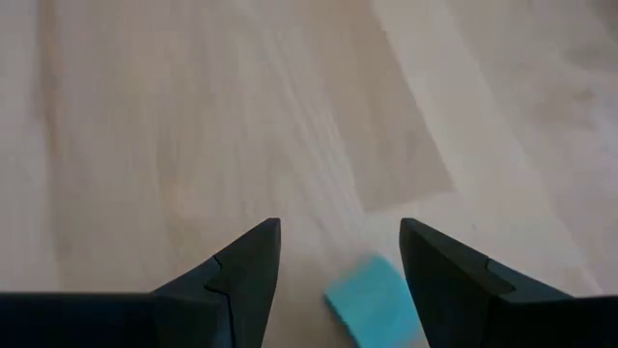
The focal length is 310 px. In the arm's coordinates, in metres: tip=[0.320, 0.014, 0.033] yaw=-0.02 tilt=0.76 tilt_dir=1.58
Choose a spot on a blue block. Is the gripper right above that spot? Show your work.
Blue block: pixel (372, 297)
Spot straight below the gripper: (335, 249)
Error right in the picture ≈ 0.013 m
Error up in the picture ≈ -0.022 m
Picture right, in the arm's axes = (cos(yaw), sin(yaw)) = (cos(-0.02), sin(-0.02)) = (1.000, -0.020)
Picture up, in the arm's axes = (-sin(yaw), cos(yaw)) = (0.020, 1.000)
Move = error right · picture right + error up · picture up = 0.013 · (1.000, -0.020) + (-0.022) · (0.020, 1.000) = (0.013, -0.022) m
Goal = tip + move = (0.320, 0.014) + (0.013, -0.022) = (0.333, -0.008) m
Distance to move = √(0.013² + (-0.022)²) = 0.026 m
Lined up (within 0.02 m)? 0.026 ≥ 0.02, so no
